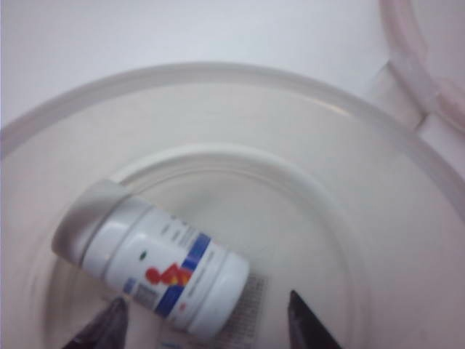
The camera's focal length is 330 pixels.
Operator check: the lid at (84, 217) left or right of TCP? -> Measured against the claw, the lid at (84, 217) lies left.
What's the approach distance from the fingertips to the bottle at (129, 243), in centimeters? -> The bottle at (129, 243) lies ahead of the gripper tips, along the gripper axis, by 1.7 centimeters.
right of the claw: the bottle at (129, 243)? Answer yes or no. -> No
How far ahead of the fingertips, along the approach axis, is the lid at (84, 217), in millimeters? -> Measured along the approach axis, the fingertips are short of the lid at (84, 217) by 22 millimeters.
